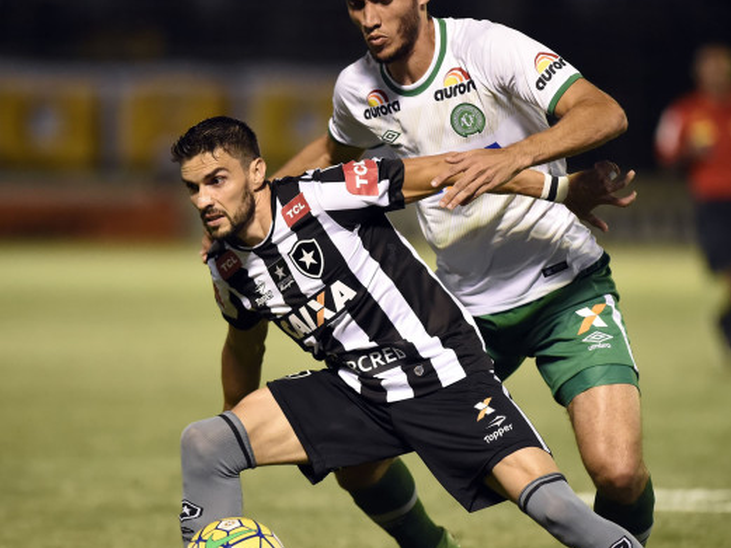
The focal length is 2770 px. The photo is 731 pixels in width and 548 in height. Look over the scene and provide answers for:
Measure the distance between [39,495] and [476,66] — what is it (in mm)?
5502

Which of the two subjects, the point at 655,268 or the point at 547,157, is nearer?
the point at 547,157

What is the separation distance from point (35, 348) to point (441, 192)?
17359 mm

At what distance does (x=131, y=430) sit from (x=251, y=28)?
50.2m

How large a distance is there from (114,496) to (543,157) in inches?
245

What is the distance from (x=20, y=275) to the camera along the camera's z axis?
43.2 metres

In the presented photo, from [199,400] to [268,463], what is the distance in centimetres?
1173

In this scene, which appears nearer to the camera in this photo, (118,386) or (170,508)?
(170,508)

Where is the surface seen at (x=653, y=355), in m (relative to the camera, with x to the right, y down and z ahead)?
(2.64, 0.75, 25.44)

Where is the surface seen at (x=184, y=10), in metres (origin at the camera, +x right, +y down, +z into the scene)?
(-4.44, -6.46, 67.99)

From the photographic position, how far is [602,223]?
30.5 ft

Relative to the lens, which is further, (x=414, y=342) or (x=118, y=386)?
(x=118, y=386)

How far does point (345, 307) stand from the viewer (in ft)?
28.9

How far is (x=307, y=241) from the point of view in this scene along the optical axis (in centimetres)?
878

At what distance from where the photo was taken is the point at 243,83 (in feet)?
214

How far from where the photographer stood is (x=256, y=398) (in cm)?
898

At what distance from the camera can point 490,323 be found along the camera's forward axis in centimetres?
987

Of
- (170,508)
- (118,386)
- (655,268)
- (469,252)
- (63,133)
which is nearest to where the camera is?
(469,252)

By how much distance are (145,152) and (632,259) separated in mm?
17938

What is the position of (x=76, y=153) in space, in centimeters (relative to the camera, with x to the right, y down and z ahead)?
(-682, -285, 6549)

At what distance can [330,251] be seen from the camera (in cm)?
878

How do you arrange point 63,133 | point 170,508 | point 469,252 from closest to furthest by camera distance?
point 469,252, point 170,508, point 63,133

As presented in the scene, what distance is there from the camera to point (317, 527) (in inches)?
508
